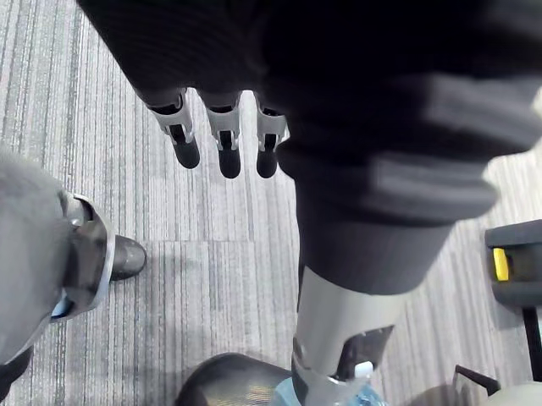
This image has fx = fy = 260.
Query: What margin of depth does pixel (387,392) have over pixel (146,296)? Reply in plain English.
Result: It's 17.0 cm farther away.
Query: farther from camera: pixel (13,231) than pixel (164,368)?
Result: No.
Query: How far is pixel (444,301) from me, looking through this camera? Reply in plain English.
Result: About 80.4 cm from the camera.
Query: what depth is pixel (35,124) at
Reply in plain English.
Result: About 42.4 cm.
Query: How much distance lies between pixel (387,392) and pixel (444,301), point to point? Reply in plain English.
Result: ~35.4 cm
